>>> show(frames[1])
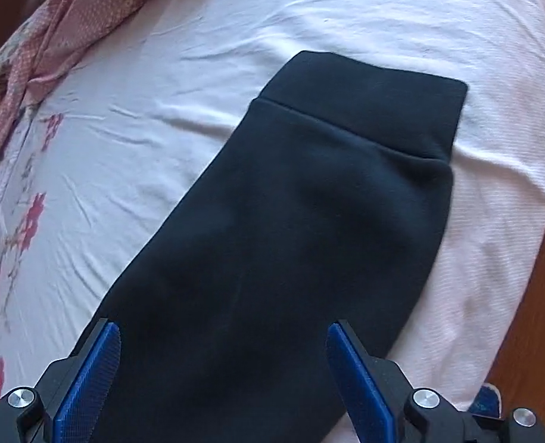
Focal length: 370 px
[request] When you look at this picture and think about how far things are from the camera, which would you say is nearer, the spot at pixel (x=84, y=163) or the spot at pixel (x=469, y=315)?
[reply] spot at pixel (x=469, y=315)
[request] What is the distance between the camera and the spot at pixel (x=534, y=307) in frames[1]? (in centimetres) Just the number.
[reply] 51.3
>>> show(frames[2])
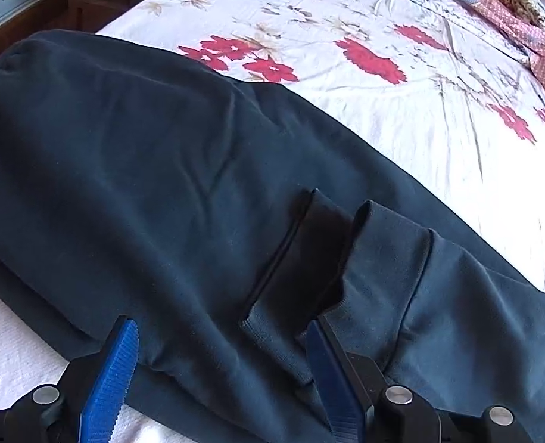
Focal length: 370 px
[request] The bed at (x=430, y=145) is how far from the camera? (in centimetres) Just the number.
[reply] 37.5
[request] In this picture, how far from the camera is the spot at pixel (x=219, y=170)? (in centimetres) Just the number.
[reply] 23.4
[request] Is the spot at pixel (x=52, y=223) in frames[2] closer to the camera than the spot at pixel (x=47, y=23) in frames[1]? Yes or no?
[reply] Yes
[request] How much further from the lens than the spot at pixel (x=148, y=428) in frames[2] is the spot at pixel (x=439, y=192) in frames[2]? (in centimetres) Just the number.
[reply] 16.3
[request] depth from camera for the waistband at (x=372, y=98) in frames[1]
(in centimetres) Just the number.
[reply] 19.5
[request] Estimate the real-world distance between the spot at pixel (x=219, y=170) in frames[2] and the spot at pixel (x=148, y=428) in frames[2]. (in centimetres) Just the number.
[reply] 16.3
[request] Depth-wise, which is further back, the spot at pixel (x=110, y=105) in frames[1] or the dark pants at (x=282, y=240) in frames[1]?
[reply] spot at pixel (x=110, y=105) in frames[1]
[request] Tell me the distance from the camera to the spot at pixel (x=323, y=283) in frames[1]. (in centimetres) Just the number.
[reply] 18.1
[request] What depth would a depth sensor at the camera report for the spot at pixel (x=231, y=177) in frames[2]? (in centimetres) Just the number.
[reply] 23.4
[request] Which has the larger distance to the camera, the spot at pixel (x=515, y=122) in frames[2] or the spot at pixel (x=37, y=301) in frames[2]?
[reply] spot at pixel (x=515, y=122) in frames[2]
